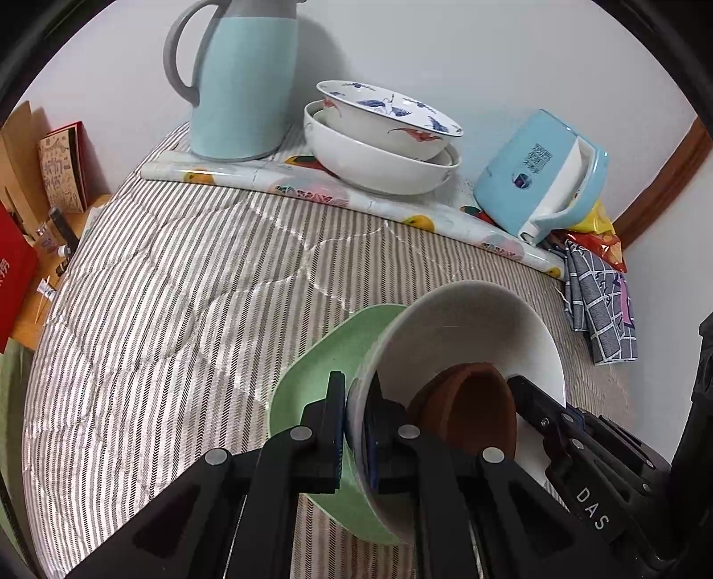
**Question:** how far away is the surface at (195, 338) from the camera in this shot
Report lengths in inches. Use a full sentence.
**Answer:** The depth of the surface at (195, 338) is 7.0 inches.

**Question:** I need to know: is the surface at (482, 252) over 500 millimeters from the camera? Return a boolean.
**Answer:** false

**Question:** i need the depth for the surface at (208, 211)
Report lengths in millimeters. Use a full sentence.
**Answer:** The surface at (208, 211) is at a depth of 231 millimeters.

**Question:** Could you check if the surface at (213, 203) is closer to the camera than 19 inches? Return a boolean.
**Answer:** true

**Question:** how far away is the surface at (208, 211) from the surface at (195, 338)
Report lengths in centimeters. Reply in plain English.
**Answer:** Straight-line distance, the surface at (195, 338) to the surface at (208, 211): 13.2 centimeters.

